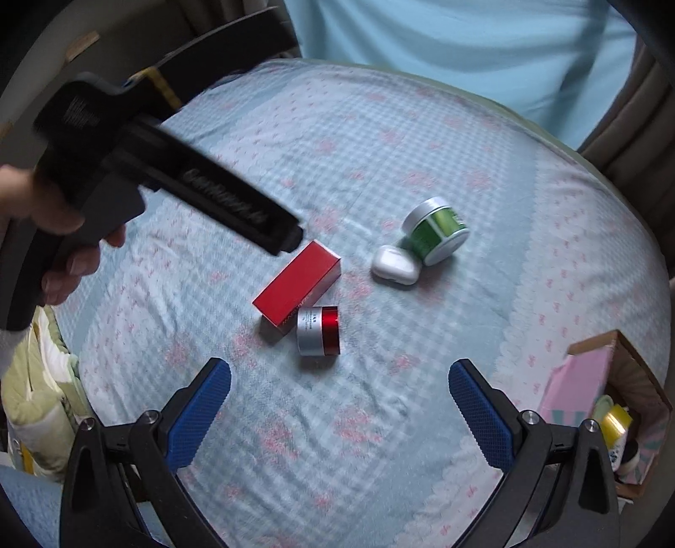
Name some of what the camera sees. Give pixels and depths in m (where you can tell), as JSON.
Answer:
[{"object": "quilt", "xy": [38, 401]}, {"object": "silver jar", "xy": [319, 336], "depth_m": 0.250}]

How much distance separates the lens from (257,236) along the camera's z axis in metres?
0.098

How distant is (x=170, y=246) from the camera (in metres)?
0.353

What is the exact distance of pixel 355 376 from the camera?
0.273m

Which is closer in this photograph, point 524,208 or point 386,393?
point 386,393

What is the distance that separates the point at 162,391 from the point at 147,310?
12.6 cm

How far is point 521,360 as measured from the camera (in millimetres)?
259

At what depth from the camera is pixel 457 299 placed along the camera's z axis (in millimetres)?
294

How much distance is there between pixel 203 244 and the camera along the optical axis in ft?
1.136

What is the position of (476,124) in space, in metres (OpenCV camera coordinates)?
(0.293, -0.344, 0.401)

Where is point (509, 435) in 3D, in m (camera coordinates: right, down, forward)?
(0.055, 0.047, 0.059)

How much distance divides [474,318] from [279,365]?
24.2 centimetres

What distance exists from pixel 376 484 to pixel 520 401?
0.669ft

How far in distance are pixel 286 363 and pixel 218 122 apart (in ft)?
1.825

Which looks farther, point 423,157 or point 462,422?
point 423,157

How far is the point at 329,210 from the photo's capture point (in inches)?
13.73

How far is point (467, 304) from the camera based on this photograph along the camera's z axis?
29.1 centimetres

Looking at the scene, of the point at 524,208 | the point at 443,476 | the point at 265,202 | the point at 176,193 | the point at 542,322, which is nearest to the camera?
the point at 176,193
